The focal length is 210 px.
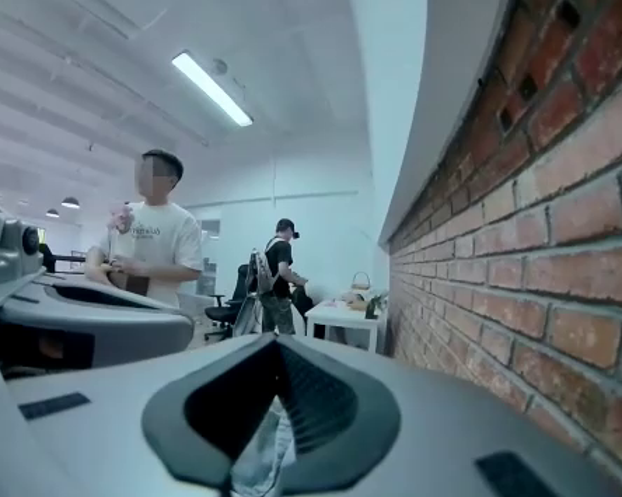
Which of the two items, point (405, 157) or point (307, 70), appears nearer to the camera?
point (405, 157)

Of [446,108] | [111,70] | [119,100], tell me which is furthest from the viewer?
[119,100]

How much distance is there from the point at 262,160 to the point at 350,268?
2102 mm

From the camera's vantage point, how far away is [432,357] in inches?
25.73

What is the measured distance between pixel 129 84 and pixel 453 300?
3435mm

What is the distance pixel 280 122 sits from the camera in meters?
2.767

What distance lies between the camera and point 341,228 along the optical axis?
2769 millimetres

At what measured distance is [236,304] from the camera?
2647 mm

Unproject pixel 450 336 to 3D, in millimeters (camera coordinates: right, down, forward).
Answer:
(390, 246, 527)

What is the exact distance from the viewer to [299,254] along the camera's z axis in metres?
2.877

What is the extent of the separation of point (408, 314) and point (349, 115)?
2599mm

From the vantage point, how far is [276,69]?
1772 millimetres

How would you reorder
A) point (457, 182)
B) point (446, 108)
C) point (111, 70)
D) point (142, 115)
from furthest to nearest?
1. point (142, 115)
2. point (111, 70)
3. point (457, 182)
4. point (446, 108)

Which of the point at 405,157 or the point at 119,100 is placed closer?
the point at 405,157

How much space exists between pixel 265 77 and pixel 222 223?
7.345ft

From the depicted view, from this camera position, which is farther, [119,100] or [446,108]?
[119,100]

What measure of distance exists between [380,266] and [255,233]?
1802 mm

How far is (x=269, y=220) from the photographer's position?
301.9 cm

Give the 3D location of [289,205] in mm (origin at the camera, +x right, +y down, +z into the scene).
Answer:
(-306, -621, 2957)

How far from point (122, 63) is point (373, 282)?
12.636 ft

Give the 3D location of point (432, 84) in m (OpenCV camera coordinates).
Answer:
(0.199, -0.250, 0.259)

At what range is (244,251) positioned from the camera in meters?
3.094

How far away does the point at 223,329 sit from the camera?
277.7 cm
